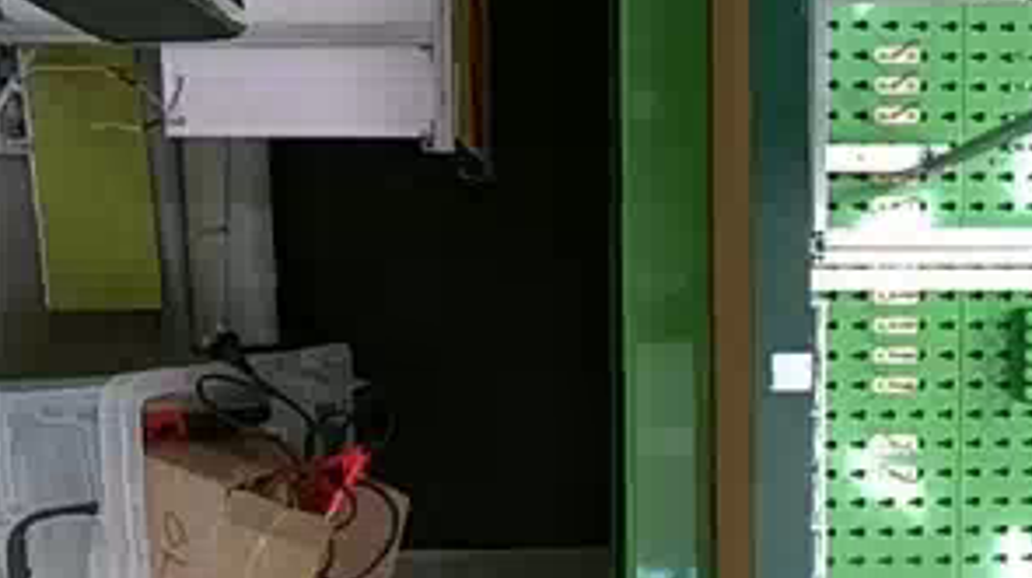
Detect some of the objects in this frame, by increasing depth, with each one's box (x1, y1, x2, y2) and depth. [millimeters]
- red clamp: [301, 445, 371, 515]; 806 mm
- black cable: [196, 333, 399, 459]; 813 mm
- yellow-green panel: [28, 46, 161, 312]; 988 mm
- black cable: [350, 385, 399, 452]; 1281 mm

